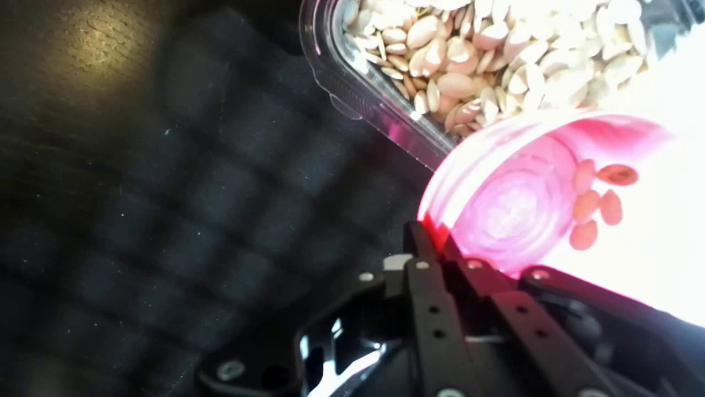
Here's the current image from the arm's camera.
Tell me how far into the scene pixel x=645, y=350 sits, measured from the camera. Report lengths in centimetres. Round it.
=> 10 cm
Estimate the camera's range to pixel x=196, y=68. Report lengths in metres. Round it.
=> 0.23 m
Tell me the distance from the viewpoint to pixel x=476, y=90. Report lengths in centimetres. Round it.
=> 23 cm
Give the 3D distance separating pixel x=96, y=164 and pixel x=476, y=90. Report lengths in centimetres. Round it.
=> 23 cm
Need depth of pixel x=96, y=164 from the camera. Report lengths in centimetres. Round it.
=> 25 cm
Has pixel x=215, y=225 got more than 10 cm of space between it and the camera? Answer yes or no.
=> Yes
